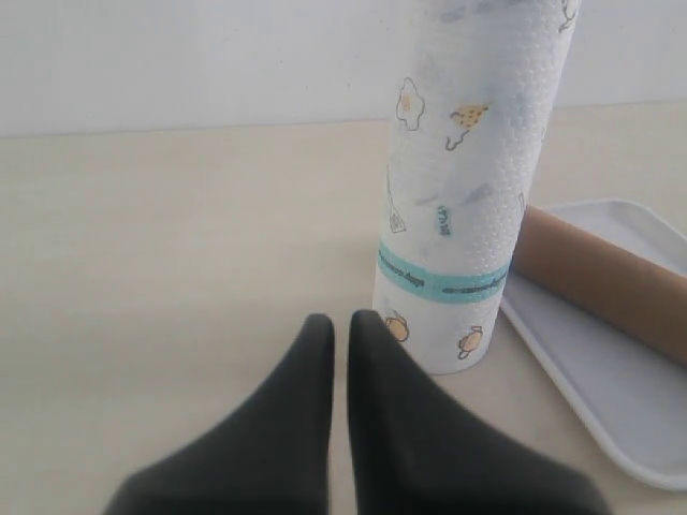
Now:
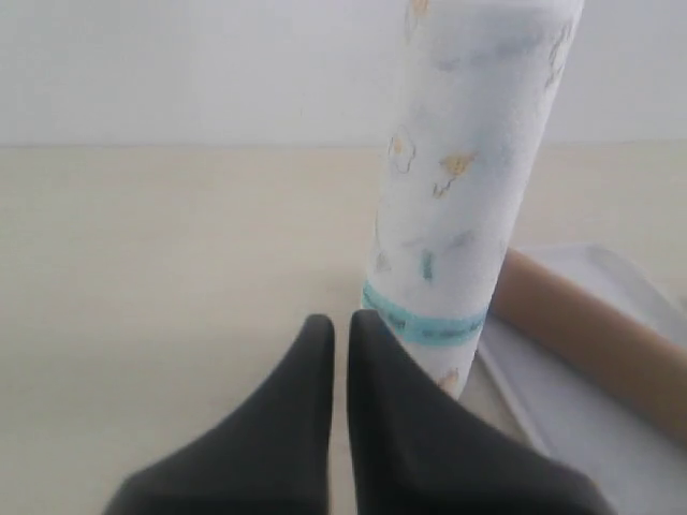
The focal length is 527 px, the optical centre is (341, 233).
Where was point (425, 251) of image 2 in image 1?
[441, 207]
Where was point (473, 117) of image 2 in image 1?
[483, 64]
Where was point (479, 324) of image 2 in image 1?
[500, 280]
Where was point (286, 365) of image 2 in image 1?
on the gripper
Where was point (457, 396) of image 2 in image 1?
[482, 355]
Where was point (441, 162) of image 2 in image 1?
[453, 115]
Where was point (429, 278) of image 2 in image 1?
[447, 234]
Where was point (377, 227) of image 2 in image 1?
[391, 188]
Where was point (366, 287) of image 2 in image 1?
[382, 249]
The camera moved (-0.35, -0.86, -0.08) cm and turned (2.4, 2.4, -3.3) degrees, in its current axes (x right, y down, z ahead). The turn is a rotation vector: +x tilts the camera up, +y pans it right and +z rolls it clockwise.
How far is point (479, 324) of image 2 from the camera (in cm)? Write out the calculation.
Match in image 1: (500, 280)
Lens distortion: small
Without the rotation = (500, 280) rotated by (-2.4, -2.4, 3.3) degrees = (473, 310)
Shift in y = 310 - 324 = -14 px
Pixels from centre = 310 - 233 = 77 px
Depth = (focal length · move down - pixels from centre · move ahead) / shift = (527 · (-0.86) - 77 · (-0.08)) / (-14) = (-453.22 - (-6.16)) / (-14) = -447.06 / (-14) = 31.9 cm
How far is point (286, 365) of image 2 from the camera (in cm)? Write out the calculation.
Match in image 1: it moves with the camera, so can't triangulate
Depth by eye ≈ 8.8 cm
